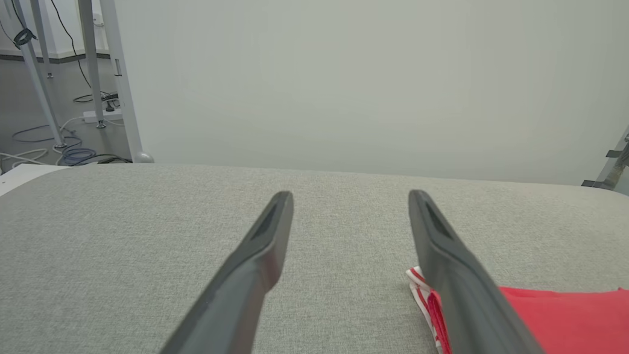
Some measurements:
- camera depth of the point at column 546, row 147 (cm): 69
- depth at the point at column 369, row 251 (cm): 31
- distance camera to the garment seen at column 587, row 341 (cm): 22
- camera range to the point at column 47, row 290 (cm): 25
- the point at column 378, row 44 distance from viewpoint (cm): 59
